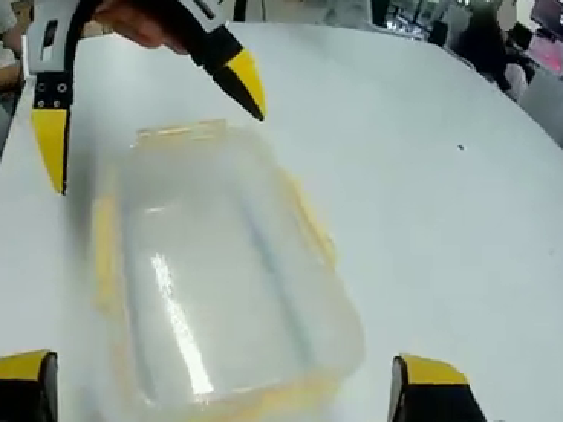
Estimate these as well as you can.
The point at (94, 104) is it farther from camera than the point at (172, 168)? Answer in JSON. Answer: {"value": true}
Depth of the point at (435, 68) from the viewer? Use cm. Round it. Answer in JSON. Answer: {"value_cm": 70}
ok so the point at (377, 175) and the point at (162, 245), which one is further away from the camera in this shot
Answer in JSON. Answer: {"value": "point at (377, 175)"}
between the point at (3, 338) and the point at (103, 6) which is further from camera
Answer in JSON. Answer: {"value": "point at (103, 6)"}
